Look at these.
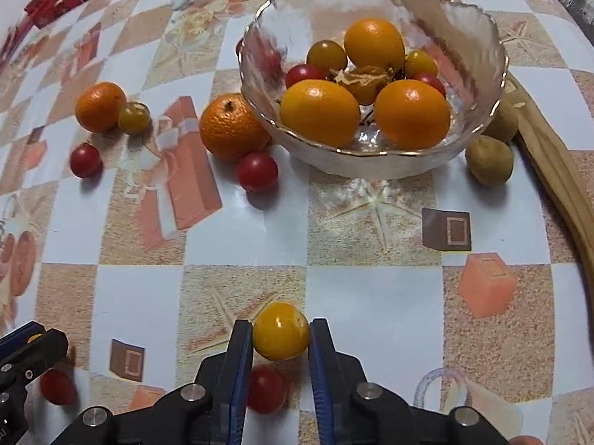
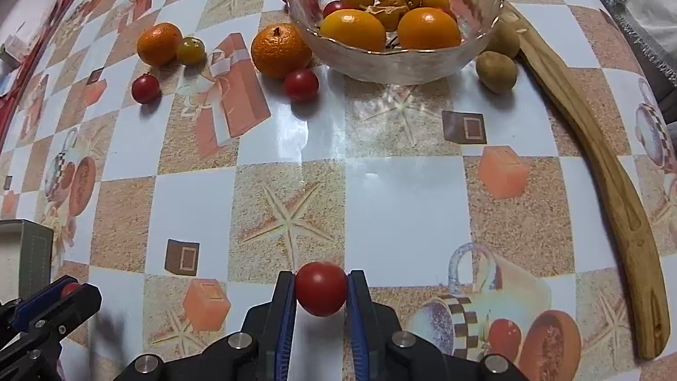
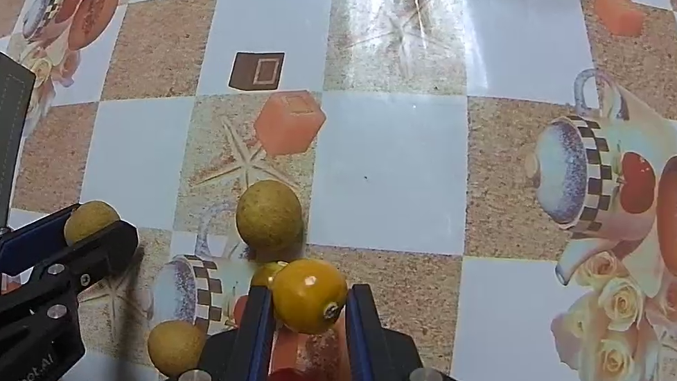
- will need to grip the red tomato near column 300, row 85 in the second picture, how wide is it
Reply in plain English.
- The estimated width of the red tomato near column 300, row 85 in the second picture is 0.020 m.
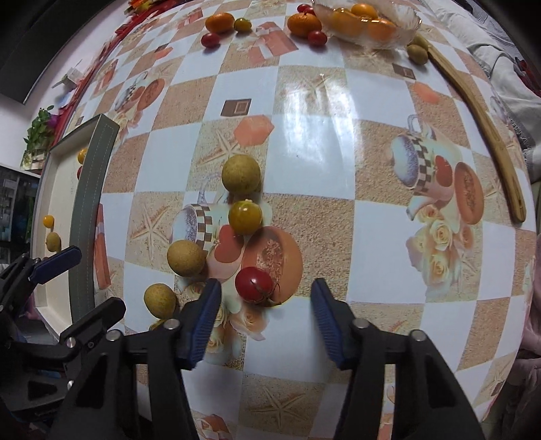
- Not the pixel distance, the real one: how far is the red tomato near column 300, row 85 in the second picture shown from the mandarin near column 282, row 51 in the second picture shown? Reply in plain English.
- In the real scene, the red tomato near column 300, row 85 in the second picture shown and the mandarin near column 282, row 51 in the second picture shown are separated by 0.023 m, point to point.
